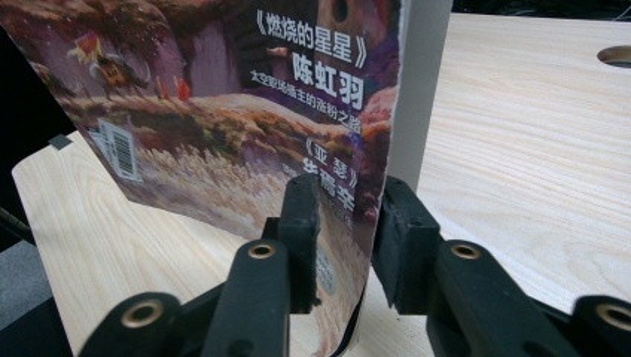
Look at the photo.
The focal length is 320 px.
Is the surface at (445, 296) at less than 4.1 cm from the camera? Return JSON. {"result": false}
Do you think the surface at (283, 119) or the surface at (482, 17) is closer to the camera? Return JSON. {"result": "surface at (283, 119)"}
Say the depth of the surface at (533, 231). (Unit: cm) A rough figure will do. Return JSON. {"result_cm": 21}
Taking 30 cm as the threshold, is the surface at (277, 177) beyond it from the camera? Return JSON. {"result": false}
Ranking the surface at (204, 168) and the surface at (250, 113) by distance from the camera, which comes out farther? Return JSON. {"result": "surface at (204, 168)"}
